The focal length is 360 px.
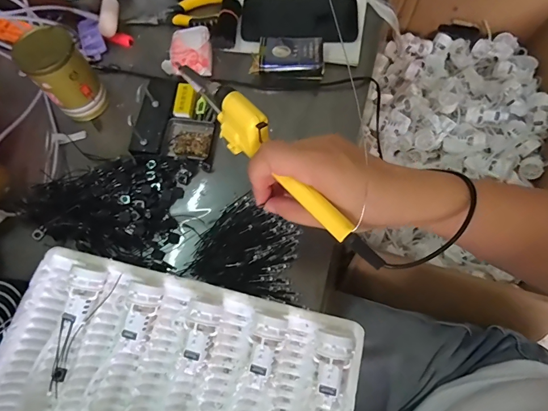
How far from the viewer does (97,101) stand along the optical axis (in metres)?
0.476

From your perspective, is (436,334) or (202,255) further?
(436,334)

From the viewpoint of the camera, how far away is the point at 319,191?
271 millimetres

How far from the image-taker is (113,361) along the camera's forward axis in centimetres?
35.4

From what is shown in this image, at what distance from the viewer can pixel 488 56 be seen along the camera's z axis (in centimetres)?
75.1

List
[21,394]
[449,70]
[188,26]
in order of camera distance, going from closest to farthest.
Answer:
[21,394], [188,26], [449,70]

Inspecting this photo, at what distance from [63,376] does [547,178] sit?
0.791m

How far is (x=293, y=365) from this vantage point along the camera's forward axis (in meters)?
0.367

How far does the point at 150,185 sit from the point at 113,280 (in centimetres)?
12.1

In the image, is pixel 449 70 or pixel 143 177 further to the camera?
pixel 449 70

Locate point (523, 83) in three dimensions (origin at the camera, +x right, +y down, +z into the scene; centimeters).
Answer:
(50.5, -24.8, 72.0)

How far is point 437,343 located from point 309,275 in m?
0.182

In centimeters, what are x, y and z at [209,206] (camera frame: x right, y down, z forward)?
(-8.0, 0.2, 43.7)

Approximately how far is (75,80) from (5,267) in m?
0.240

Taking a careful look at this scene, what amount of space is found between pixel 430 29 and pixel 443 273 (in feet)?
1.952

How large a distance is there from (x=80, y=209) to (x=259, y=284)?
228 millimetres

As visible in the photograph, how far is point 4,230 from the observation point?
43.9cm

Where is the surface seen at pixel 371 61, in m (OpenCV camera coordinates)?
(0.140, -0.208, 0.511)

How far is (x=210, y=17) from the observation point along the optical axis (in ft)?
1.733

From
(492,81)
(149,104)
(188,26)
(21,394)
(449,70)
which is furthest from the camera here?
(449,70)

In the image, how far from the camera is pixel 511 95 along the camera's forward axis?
67.8cm

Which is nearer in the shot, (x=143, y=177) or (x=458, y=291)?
(x=143, y=177)

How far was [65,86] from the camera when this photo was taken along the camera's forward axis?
1.413 ft
